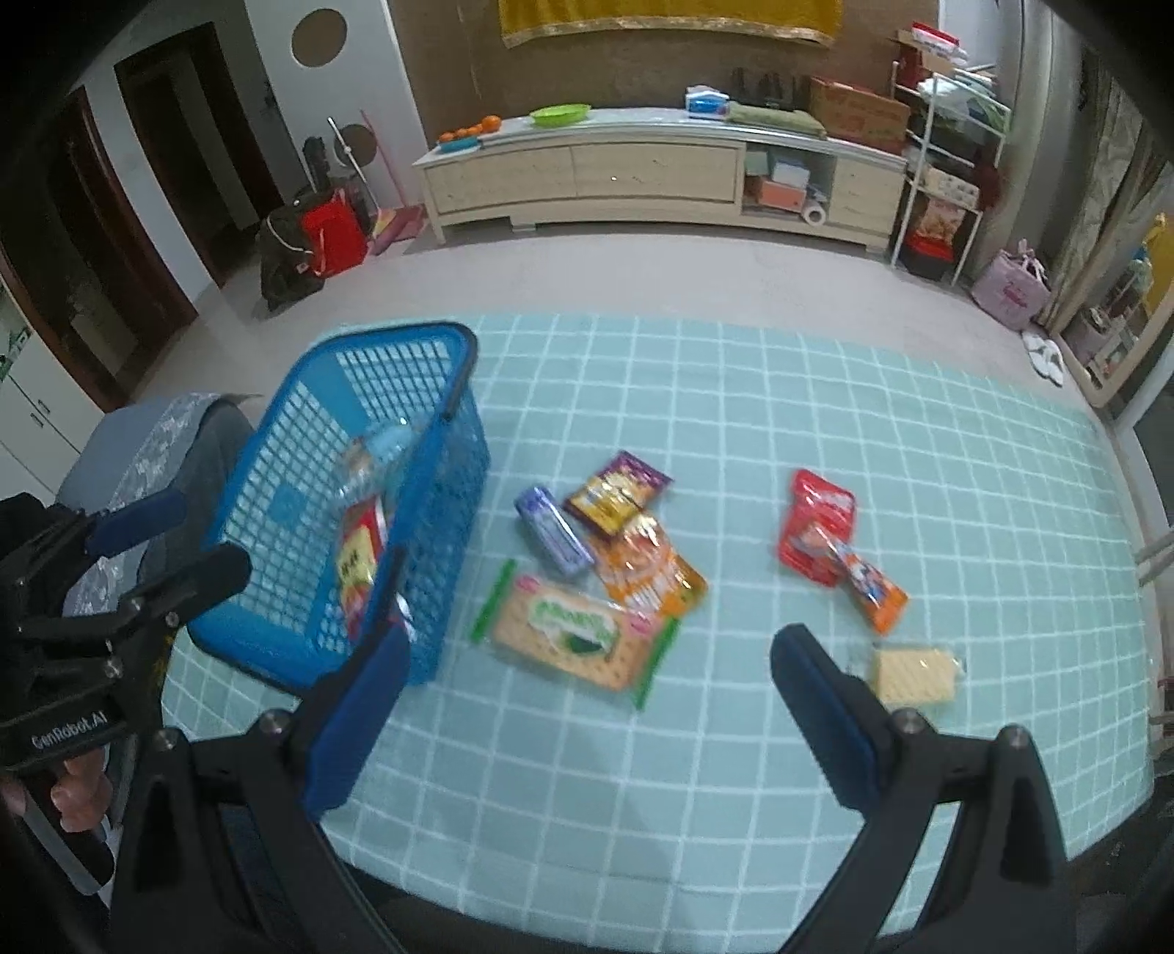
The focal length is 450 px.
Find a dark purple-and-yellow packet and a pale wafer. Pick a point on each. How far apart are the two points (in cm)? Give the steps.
Dark purple-and-yellow packet: at (616, 492), depth: about 34.0 cm
Pale wafer: at (914, 672), depth: about 23.6 cm
Offset in the image plane: about 24.0 cm
Depth offset = 34.0 - 23.6 = 10.4 cm
Total distance = sqrt(offset in the image plane^2 + depth offset^2) = sqrt(24.0^2 + 10.4^2) = 26.2 cm
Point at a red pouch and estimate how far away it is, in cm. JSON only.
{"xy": [815, 525], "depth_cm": 29.7}
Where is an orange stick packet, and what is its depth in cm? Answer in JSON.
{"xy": [869, 577], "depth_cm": 26.8}
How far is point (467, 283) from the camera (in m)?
1.28
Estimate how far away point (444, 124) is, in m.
1.25
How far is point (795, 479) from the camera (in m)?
0.33
